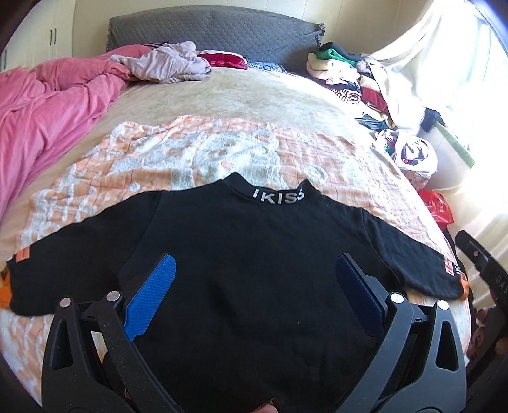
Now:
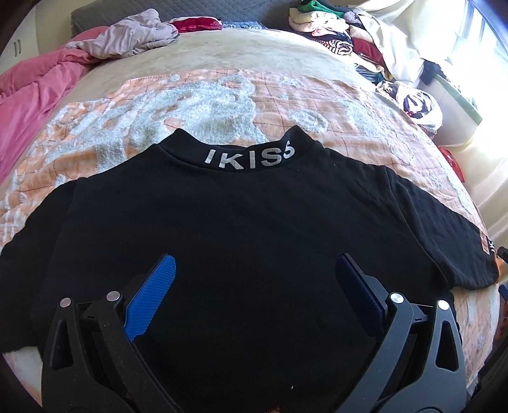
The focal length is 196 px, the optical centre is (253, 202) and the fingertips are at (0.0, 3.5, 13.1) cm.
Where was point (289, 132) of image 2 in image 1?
[301, 183]
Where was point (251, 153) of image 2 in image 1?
[279, 195]
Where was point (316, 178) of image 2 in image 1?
[315, 212]
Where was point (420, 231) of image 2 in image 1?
[382, 250]
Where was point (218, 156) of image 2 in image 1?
[260, 194]
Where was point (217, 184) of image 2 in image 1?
[260, 210]
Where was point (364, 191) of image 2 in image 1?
[344, 222]
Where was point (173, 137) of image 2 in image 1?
[233, 177]
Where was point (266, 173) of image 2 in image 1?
[287, 206]
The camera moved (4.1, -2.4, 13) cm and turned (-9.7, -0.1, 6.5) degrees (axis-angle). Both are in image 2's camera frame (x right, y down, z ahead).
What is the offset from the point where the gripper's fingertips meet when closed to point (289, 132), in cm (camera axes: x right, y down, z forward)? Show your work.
Same point in image 1: (301, 183)
Lens distortion: too large to triangulate
Depth by eye ≈ 20.1 cm
Right of the camera ≈ 3.9 cm
Down from the camera ≈ -7.6 cm
Offset = (right, down, depth) - fingertips = (3.9, -7.6, 20.1) - (0.0, 3.5, 13.1) = (3.9, -11.1, 7.0) cm
Between the fingers? no
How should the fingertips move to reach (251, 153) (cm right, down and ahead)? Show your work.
Same point in image 1: (279, 195)
Lens distortion: small
Corrected for the turn = (279, 195) rotated by (9.7, 0.1, -6.5) degrees = (277, 158)
Parallax in x = 277 - 251 = 26 px
Pixels from centre = 277 - 253 = 24 px
Depth = (focal length * move right - pixels from centre * move ahead) / parallax = (196 * 4.1 - 24 * 13) / 26 = (803.6 - 312) / 26 = 491.6 / 26 = 18.9 cm
Right of the camera = (x - centre x) * depth / focal length = (251 - 253) * 18.9 / 196 = -0.2 cm
Down from the camera = (y - centre y) * depth / focal length = (153 - 202) * 18.9 / 196 = -4.7 cm
Offset = (right, down, depth) - fingertips = (-0.2, -4.7, 18.9) - (0.0, 3.5, 13.1) = (-0.2, -8.2, 5.8) cm
Between the fingers? no
